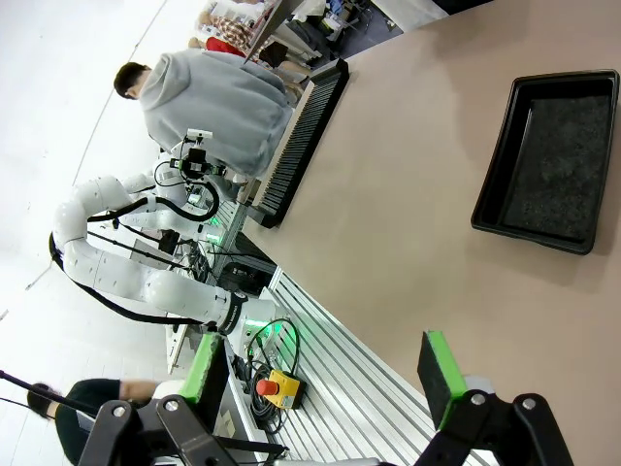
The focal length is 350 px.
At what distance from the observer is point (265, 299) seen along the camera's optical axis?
1.10 metres

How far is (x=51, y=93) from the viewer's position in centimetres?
364.1

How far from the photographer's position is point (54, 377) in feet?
8.62

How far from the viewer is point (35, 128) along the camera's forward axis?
3696 mm

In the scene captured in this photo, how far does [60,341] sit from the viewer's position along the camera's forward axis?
3.14 m

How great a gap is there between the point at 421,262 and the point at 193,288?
691mm

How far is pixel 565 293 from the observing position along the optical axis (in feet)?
0.80

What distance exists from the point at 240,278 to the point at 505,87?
238.8 cm

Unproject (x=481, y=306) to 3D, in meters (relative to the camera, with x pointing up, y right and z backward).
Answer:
(-0.067, 0.172, -0.320)

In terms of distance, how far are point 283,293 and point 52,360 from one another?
11.041 ft

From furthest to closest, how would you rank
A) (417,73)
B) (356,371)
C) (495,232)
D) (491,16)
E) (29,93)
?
(29,93), (356,371), (417,73), (491,16), (495,232)

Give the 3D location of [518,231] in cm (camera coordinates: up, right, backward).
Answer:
(0.8, 19.4, -28.9)

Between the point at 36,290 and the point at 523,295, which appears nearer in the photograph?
the point at 523,295

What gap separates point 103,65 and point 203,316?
4.72m

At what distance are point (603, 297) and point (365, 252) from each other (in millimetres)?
354

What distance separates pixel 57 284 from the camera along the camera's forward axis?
404.6 centimetres

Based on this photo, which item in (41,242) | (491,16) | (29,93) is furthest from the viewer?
(41,242)

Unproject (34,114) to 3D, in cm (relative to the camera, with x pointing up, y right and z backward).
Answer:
(180.0, -395.7, -361.2)

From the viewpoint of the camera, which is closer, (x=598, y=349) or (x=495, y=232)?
(x=598, y=349)

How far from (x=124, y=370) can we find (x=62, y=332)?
92.0 centimetres

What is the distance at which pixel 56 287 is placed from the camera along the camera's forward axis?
13.088 ft

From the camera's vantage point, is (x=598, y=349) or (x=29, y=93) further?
(x=29, y=93)

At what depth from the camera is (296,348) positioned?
88.1 centimetres
